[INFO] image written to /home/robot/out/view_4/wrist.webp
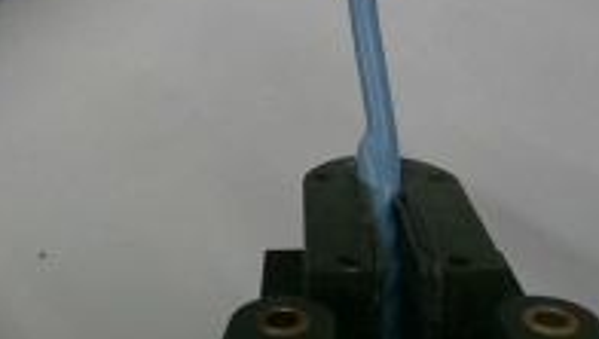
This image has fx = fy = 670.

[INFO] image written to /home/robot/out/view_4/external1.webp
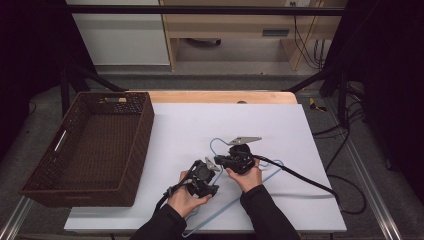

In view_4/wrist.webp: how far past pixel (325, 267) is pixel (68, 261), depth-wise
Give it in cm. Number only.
12.2
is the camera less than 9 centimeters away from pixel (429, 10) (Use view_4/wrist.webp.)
No.
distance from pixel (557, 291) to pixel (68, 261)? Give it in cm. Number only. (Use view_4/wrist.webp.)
13.7
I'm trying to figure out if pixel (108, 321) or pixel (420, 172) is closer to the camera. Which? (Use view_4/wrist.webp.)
pixel (420, 172)
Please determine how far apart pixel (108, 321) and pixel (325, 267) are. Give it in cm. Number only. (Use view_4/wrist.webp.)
12.4
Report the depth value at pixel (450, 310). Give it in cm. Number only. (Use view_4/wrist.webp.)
7.5
